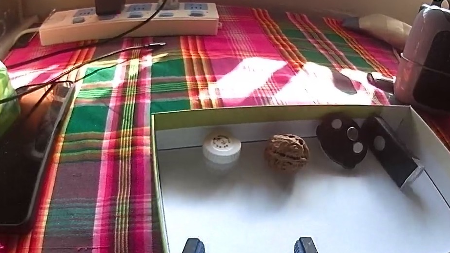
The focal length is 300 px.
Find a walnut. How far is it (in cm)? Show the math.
Pixel: (287, 153)
Edges: (265, 147), (308, 159)
Span in pixels = sqrt((308 - 265)^2 + (159 - 147)^2) = 45 px
Actual span ≈ 3.2 cm
Depth = focal length * actual span / span in pixels = 300 * 3.2 / 45 = 21.3 cm
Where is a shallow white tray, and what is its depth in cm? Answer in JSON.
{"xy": [298, 219], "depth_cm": 19.9}
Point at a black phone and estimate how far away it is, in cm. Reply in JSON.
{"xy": [15, 160], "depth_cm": 18.2}
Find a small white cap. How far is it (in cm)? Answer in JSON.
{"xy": [221, 146], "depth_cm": 20.8}
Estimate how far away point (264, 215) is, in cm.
19.8
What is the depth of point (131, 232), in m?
0.174
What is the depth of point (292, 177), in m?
0.223
